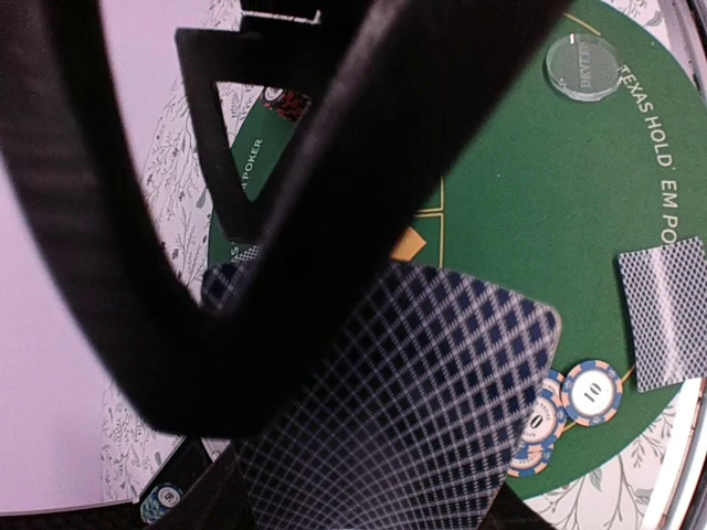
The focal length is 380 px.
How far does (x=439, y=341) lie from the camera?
0.178 ft

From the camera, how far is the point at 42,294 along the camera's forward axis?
434 millimetres

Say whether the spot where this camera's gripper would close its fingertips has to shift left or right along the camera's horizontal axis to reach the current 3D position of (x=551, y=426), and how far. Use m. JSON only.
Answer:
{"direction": "right", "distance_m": 0.117}

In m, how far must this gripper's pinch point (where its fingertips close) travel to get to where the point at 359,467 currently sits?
0.032

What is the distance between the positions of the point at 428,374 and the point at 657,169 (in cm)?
24.3

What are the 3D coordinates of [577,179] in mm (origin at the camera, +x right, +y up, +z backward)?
(151, 54, -217)

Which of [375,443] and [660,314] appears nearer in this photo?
[375,443]

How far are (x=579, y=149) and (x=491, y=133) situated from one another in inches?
2.65

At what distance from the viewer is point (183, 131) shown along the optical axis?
50.5cm

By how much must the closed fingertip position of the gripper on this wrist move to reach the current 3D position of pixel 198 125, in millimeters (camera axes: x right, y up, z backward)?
(-49, 95, -15)

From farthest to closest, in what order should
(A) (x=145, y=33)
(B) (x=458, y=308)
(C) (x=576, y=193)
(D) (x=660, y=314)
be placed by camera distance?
(A) (x=145, y=33) → (C) (x=576, y=193) → (D) (x=660, y=314) → (B) (x=458, y=308)

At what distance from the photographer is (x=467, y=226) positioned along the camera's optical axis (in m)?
0.254

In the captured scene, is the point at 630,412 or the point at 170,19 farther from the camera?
the point at 170,19

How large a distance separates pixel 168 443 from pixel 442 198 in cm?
42.2

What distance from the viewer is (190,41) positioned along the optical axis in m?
0.101

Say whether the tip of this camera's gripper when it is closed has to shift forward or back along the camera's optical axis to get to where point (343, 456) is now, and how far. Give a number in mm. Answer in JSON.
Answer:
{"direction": "back", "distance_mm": 29}

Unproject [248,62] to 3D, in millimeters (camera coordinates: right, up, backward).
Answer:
(-34, 65, -109)

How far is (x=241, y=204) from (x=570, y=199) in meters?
0.207

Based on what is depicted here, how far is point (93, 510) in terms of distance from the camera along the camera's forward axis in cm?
31.1

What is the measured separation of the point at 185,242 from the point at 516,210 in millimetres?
377

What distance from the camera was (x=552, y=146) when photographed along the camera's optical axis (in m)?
0.230

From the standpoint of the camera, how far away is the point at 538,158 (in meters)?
0.234

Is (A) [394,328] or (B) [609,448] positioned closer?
(A) [394,328]

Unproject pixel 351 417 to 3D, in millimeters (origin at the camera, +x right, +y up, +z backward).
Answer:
(0, -27, -62)

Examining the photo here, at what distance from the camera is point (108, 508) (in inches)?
13.05

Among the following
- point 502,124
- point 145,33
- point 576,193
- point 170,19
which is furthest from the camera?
point 170,19
